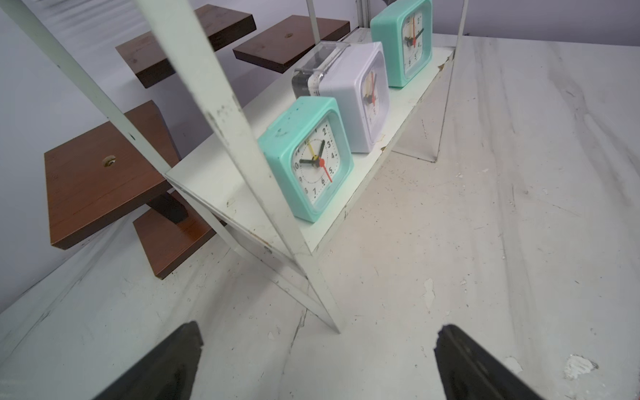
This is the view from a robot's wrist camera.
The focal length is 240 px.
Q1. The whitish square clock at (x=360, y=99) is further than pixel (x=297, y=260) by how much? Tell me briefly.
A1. The whitish square clock at (x=360, y=99) is farther by 24 mm.

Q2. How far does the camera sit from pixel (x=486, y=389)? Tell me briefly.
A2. Pixel (x=486, y=389) sits about 72 mm away.

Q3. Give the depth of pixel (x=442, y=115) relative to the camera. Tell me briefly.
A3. It's 459 mm away.

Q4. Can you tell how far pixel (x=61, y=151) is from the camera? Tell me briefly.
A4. Estimated at 325 mm.

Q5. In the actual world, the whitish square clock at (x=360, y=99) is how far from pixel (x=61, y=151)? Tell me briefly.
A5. Roughly 402 mm in a straight line.

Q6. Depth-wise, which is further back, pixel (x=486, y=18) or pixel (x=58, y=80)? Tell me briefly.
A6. Pixel (x=486, y=18) is more distant.

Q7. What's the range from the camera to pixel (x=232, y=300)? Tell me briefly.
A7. I'd estimate 340 mm.

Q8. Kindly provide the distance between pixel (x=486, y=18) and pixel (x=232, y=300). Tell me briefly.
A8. roughly 806 mm

